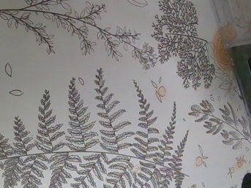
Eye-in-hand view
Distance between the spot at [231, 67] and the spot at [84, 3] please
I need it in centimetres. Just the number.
16.1
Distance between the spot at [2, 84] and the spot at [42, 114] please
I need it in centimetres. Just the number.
2.7
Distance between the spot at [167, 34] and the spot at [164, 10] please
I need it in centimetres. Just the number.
1.8
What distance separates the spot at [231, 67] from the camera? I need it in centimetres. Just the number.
26.8
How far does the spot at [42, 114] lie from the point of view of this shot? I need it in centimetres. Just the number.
15.5
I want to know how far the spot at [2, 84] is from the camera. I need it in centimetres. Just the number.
14.1
